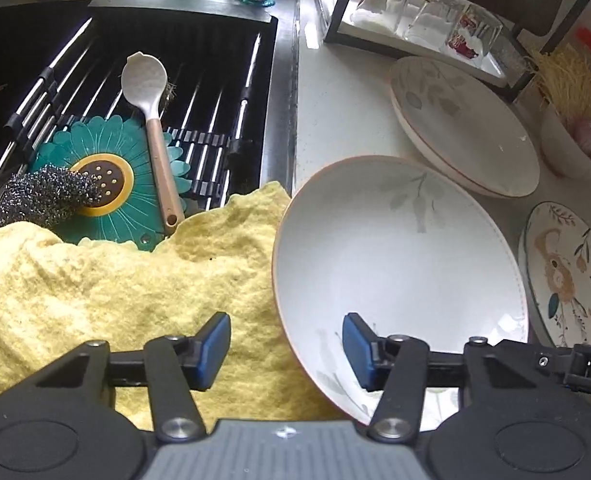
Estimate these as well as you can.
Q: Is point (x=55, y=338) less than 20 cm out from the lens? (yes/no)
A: yes
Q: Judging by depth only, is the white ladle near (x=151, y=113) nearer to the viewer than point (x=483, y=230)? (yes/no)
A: no
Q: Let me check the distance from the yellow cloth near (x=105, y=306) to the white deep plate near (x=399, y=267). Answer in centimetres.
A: 19.1 cm
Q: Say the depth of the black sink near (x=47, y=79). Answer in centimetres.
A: 27.1 cm
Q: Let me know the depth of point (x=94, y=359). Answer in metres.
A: 0.080 m
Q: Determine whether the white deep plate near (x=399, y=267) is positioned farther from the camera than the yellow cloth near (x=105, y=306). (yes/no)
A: yes
